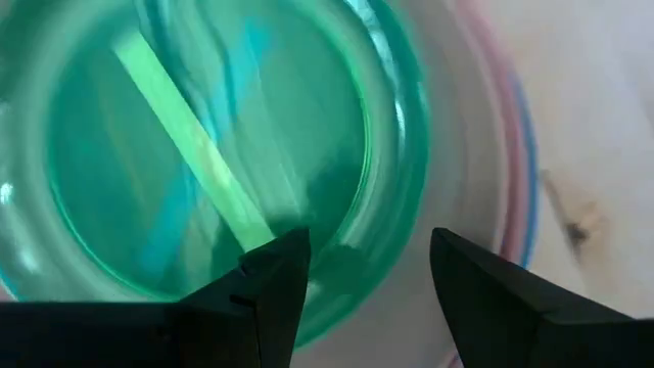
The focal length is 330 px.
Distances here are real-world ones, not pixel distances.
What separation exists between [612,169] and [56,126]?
0.690 ft

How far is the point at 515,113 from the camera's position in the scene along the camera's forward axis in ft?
0.420

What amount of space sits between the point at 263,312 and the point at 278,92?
8.4cm

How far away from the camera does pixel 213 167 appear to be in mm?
123

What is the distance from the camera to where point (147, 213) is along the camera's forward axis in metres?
0.123

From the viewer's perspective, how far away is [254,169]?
0.121 meters

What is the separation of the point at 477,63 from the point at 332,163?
0.228ft

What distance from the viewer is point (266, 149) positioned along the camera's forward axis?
12.1cm

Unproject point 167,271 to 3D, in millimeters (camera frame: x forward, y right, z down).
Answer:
(122, -60, 31)

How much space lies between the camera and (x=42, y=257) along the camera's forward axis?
0.123m

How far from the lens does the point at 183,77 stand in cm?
12.3

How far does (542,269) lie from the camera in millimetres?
126

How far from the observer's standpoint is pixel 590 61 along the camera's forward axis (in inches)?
4.91

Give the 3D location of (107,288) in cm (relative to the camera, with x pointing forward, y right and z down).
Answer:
(12.3, -8.4, 3.8)

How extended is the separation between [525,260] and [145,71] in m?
0.162

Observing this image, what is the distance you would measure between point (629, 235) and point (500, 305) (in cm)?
9.4

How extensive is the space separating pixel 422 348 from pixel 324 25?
12.4 cm

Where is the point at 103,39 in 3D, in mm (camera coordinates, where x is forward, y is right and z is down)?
(124, -86, -56)
